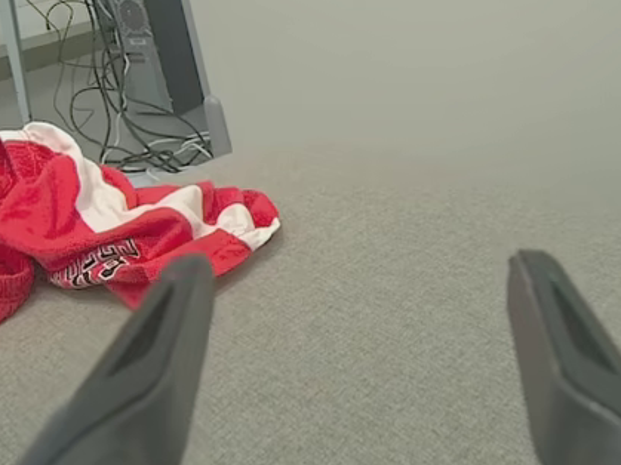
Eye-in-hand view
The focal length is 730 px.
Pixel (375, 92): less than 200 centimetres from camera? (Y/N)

Y.

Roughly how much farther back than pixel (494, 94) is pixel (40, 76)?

About 177.9 centimetres.

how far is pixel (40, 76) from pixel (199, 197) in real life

About 237.0 centimetres.

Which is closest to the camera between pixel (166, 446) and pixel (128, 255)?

Pixel (166, 446).

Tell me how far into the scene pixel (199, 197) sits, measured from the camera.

About 44.7 centimetres.

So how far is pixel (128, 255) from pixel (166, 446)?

About 34.0 centimetres.

